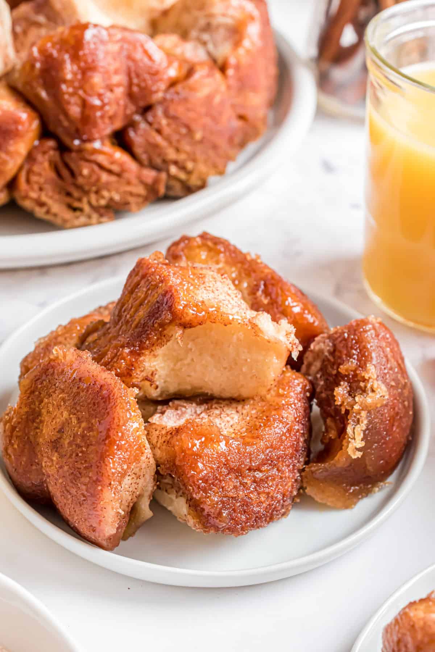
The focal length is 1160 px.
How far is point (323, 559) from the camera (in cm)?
36.9
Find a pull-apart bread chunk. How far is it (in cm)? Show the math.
Pixel: (189, 336)
Endpoints: (97, 325), (295, 354)
Size in pixels = √((295 - 97)² + (354 - 325)²) = 200 px
Real size ≈ 6.5 cm
Distance = focal length × real size / size in pixels = 1160 × 6.5 / 200 = 37.7 cm
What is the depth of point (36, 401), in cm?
37.7
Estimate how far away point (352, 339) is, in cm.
39.4
